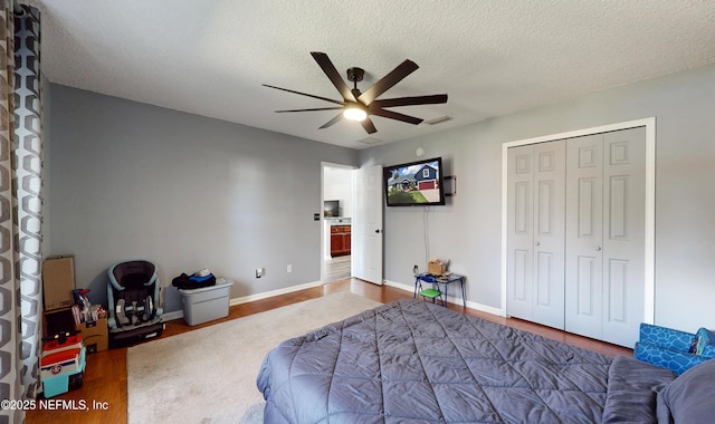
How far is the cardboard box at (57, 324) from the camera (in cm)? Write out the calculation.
Edge pixels: (42, 325), (74, 318)
Physical span ≈ 29.3 cm
Apparent span = √((74 - 42)² + (325 - 318)²) = 33 px
Focal length ≈ 280 px
Distance = focal length × physical span / apparent span = 280 × 29.3 / 33 = 248.6 cm
